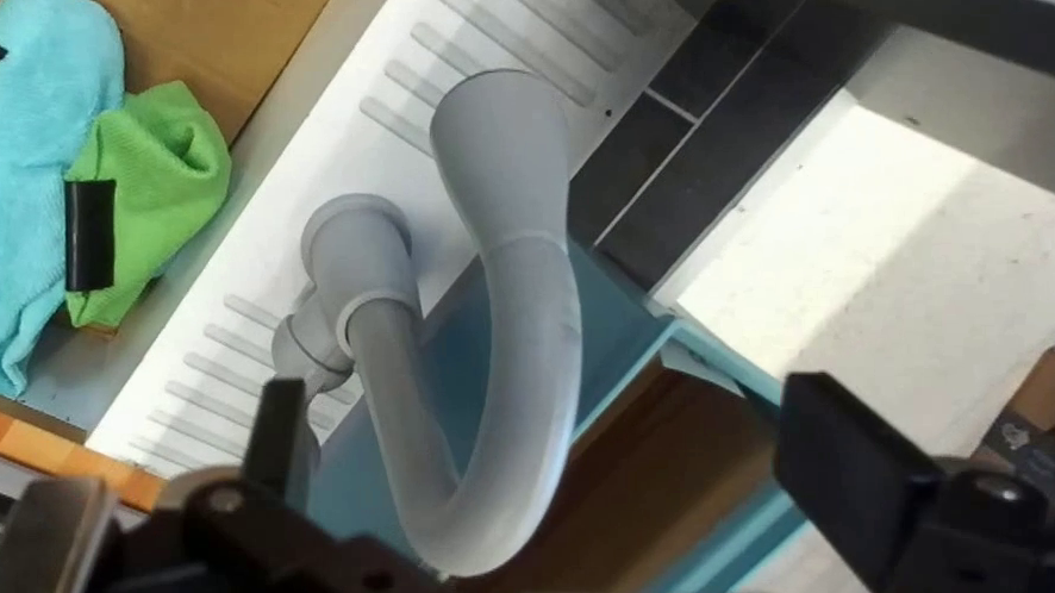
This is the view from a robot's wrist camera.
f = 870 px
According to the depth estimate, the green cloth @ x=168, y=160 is 365mm from the camera.
